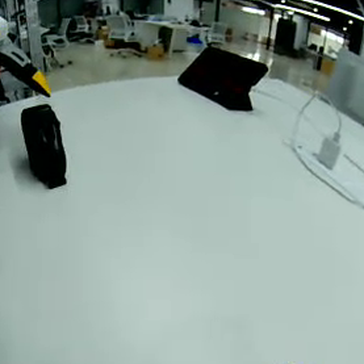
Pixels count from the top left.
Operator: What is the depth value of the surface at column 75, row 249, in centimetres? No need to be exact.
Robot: Looks like 25 cm.
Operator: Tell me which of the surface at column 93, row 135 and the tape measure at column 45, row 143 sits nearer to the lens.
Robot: It's the tape measure at column 45, row 143.
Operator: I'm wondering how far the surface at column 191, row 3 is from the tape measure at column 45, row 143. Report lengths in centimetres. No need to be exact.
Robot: The distance is about 549 cm.
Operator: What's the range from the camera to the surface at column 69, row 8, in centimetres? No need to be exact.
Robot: Estimated at 434 cm.
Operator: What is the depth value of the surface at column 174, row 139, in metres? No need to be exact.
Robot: Close to 0.45 m.
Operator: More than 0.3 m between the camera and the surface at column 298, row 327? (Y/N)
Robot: N
